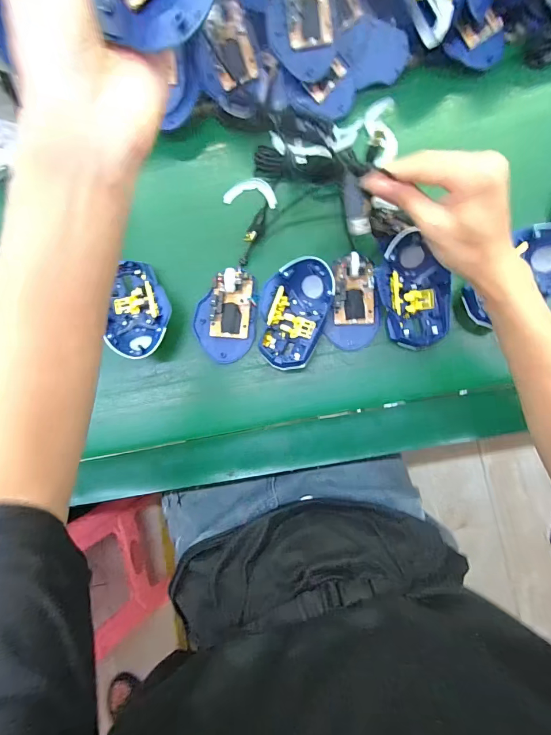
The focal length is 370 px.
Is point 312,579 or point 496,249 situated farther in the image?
point 312,579

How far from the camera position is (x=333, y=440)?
0.418 metres

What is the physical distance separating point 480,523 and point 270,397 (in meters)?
0.969

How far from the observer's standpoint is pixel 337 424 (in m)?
0.421

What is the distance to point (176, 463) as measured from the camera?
43.0cm

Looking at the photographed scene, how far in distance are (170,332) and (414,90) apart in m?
0.419

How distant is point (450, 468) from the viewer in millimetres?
1087

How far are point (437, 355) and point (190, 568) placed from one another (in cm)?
38.3

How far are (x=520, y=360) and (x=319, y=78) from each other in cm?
37.0

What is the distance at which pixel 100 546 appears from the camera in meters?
1.152

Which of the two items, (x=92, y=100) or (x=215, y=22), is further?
(x=215, y=22)

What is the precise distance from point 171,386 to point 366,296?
0.251m

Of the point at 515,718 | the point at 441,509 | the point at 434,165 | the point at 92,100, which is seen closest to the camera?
the point at 92,100

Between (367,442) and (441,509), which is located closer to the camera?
(367,442)

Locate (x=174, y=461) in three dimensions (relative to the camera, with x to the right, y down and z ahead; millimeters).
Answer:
(-117, 109, 429)

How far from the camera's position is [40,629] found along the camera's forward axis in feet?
0.612

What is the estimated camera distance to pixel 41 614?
191mm

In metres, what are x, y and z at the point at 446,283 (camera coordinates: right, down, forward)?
(0.180, -0.088, 0.387)

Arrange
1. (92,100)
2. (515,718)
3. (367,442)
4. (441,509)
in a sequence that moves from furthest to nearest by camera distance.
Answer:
(441,509) > (367,442) > (515,718) > (92,100)

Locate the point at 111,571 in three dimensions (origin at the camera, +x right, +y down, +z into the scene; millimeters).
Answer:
(-507, 631, 1148)

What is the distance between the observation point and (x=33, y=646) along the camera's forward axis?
0.179 m

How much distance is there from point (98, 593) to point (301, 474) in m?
1.000

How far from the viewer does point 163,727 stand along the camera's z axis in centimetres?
22.4
